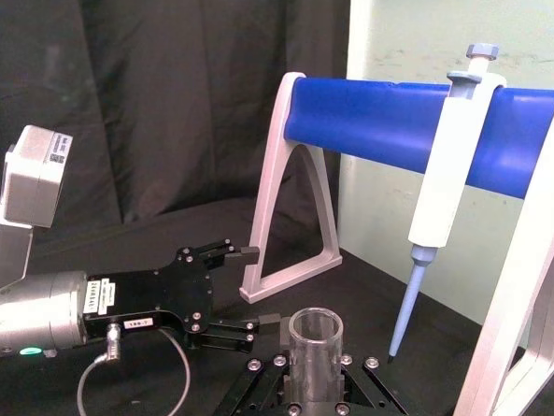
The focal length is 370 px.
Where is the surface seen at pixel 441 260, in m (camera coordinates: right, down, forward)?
(0.366, 0.117, 0.811)

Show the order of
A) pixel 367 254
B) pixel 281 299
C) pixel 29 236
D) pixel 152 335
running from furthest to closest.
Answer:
pixel 367 254, pixel 281 299, pixel 152 335, pixel 29 236

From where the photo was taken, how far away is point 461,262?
772 mm

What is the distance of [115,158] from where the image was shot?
67.0 centimetres

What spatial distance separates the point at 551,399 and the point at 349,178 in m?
0.711

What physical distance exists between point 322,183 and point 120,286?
0.287 metres

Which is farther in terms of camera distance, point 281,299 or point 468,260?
point 468,260

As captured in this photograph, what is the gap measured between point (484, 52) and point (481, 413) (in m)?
0.246

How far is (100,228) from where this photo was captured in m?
0.696

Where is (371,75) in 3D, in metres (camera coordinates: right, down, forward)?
(0.215, -0.301, 0.830)

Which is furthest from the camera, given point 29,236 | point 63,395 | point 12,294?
point 63,395

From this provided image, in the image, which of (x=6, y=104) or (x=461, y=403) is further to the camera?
(x=6, y=104)

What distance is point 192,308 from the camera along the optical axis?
293 mm

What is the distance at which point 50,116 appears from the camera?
595 millimetres

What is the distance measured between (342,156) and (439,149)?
738 mm

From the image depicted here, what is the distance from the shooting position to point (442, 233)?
0.255 m

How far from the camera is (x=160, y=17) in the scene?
62.4 cm

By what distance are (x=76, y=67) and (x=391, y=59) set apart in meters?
0.603

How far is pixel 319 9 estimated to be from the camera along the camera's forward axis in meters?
0.756

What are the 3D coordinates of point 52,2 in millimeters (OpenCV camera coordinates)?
(-332, -305, 545)

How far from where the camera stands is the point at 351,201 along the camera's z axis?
3.345 feet

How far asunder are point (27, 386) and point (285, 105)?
39.3 cm

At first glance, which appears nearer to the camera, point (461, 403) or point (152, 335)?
point (461, 403)
